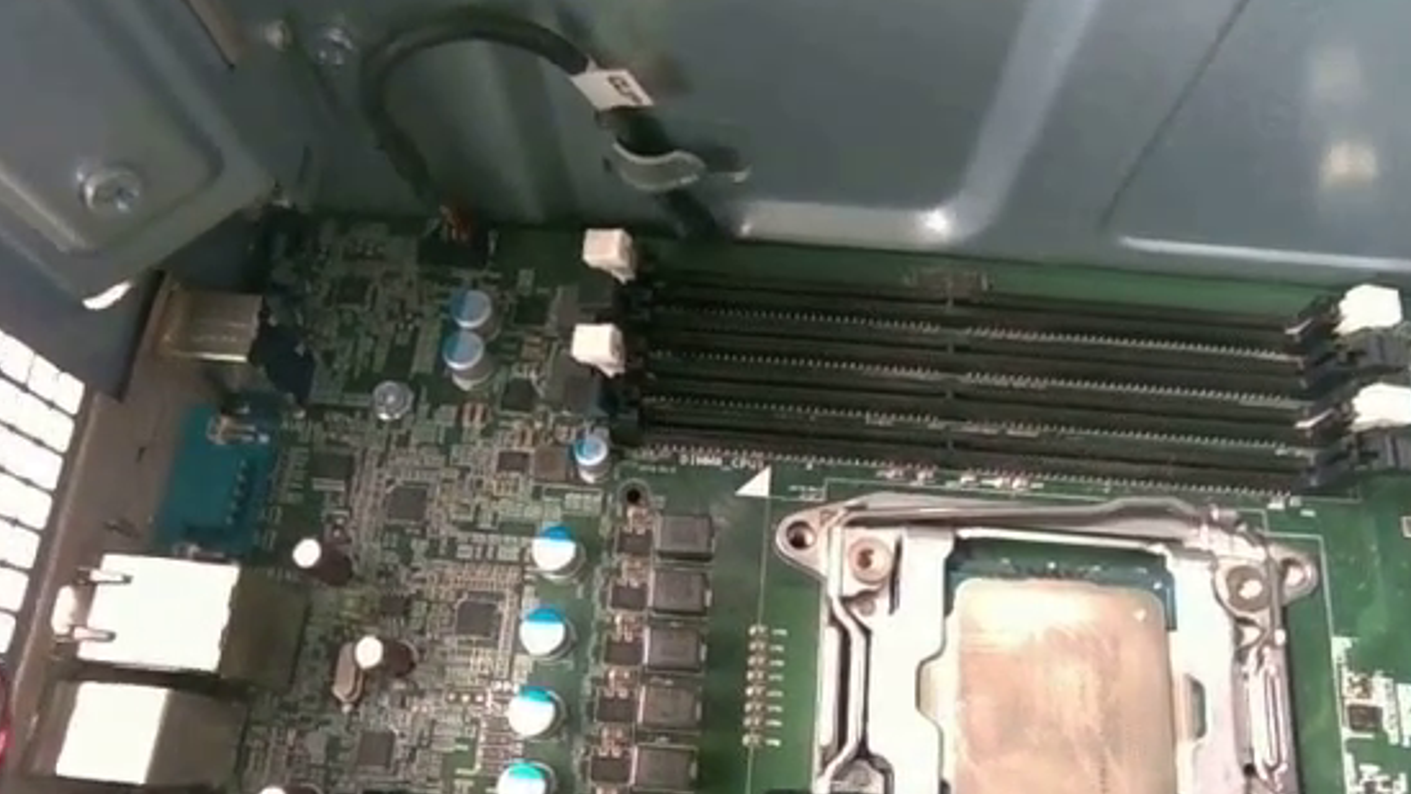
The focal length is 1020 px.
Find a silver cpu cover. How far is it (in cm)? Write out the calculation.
Pixel: (872, 679)
Endpoints: (818, 706), (1290, 715)
Span in the image = sqrt((1290 - 818)**2 + (715 - 706)**2) = 472 px
Actual span ~ 8.3 cm
Distance from the camera = focal length * actual span / span in the image = 1020 * 8.3 / 472 = 17.9 cm
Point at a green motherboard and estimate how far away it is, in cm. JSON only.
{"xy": [425, 515], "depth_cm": 19.3}
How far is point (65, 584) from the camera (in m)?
0.156
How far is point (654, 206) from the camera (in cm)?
20.8
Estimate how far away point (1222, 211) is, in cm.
19.6
